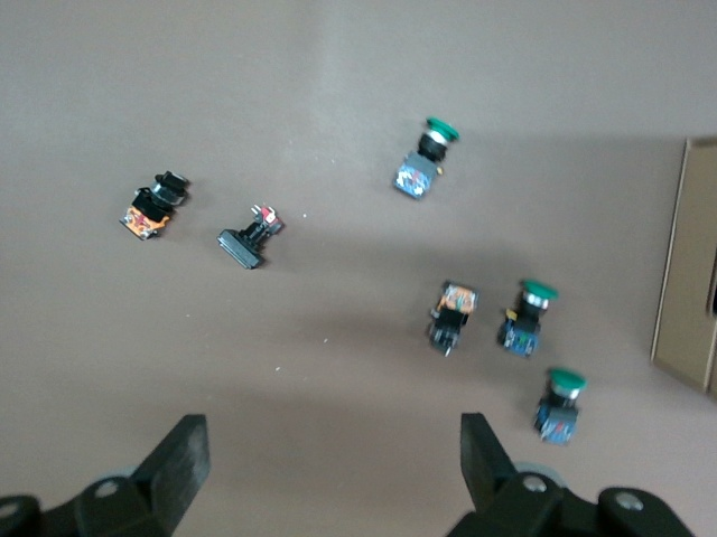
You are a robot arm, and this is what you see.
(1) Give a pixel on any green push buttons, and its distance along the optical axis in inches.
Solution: [525, 318], 18.6 in
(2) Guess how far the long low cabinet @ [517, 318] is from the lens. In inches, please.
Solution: No long low cabinet in this image
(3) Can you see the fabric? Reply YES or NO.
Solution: NO
